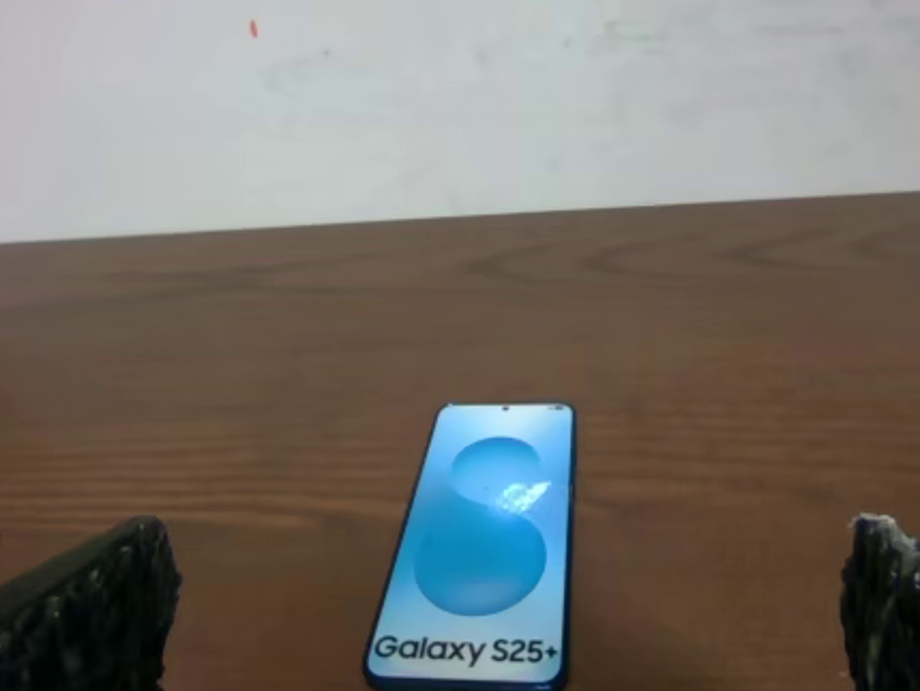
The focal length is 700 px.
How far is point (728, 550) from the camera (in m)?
0.299
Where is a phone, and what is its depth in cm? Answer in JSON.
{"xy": [470, 621], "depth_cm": 26.9}
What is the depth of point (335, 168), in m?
0.600
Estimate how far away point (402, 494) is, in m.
0.339
